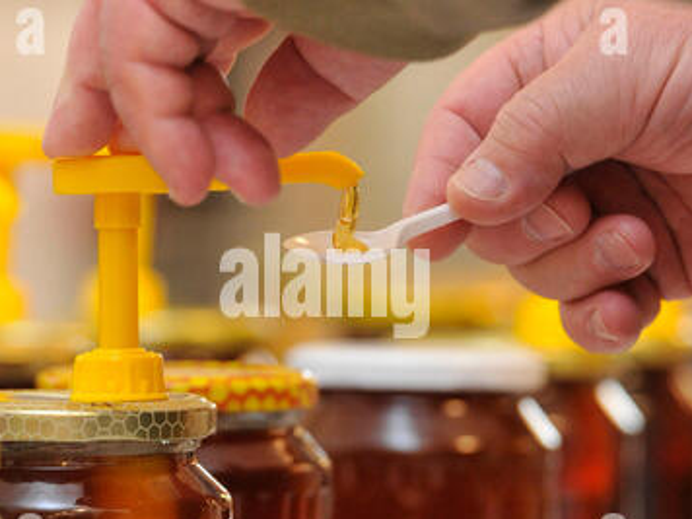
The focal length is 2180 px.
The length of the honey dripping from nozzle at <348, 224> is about 1.8 centimetres.
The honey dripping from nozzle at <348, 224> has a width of 0.6 centimetres.
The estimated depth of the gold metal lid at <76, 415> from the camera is 57.0 centimetres.
